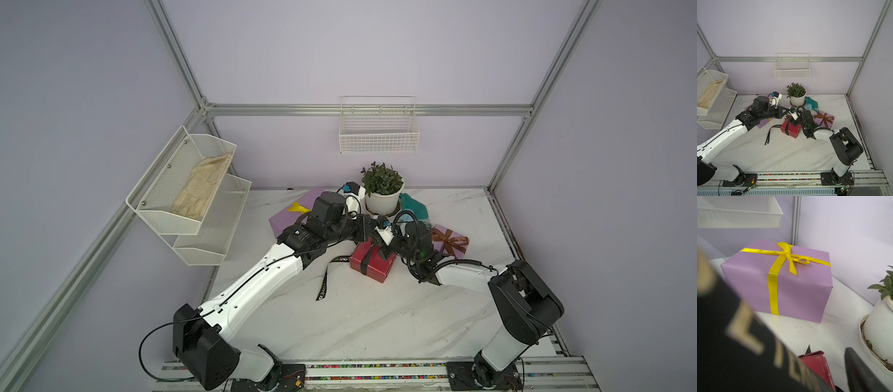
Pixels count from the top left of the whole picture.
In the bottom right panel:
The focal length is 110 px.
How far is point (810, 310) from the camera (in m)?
0.282
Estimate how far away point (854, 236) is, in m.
0.427
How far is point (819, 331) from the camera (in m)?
0.302
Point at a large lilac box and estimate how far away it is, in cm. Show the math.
Location: (778, 284)
Edge pixels: (721, 267), (831, 289)
Apparent size = √((831 − 721)² + (289 − 267)²) = 112 px
Physical size ≈ 23.6 cm
Distance = focal length × physical size ÷ apparent size = 110 × 23.6 ÷ 112 = 23.2 cm
